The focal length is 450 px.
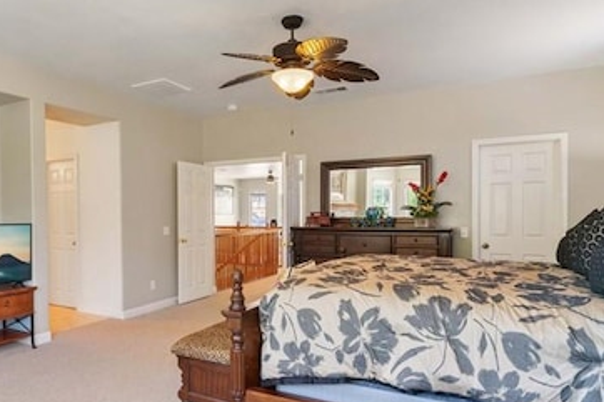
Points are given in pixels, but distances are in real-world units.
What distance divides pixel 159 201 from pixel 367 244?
2.79 meters

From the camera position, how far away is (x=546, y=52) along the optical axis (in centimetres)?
475

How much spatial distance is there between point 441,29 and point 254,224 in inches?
357

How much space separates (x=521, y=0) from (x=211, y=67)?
8.65 feet

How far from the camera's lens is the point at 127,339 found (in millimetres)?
4256

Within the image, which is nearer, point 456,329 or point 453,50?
point 456,329

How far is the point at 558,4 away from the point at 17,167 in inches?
190

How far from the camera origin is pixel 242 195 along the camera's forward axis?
12587 mm

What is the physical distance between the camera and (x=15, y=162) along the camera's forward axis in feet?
13.7

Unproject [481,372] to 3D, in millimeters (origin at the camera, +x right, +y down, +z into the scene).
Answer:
(713, 710, 1918)

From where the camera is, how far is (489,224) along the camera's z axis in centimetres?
560

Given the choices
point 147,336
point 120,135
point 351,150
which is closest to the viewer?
point 147,336

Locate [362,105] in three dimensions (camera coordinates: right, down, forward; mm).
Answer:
(728, -1214, 6133)

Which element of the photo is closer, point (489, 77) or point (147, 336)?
point (147, 336)

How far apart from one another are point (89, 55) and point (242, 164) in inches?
119

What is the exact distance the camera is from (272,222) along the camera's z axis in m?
11.4

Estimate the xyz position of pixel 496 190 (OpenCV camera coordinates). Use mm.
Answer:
(2174, -86, 5619)

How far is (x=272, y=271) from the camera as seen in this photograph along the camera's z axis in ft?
32.0

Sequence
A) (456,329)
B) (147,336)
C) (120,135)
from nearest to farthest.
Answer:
(456,329) → (147,336) → (120,135)

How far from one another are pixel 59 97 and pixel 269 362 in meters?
3.79

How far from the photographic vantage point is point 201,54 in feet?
13.7

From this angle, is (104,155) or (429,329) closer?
(429,329)

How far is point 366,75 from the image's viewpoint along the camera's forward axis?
351 cm
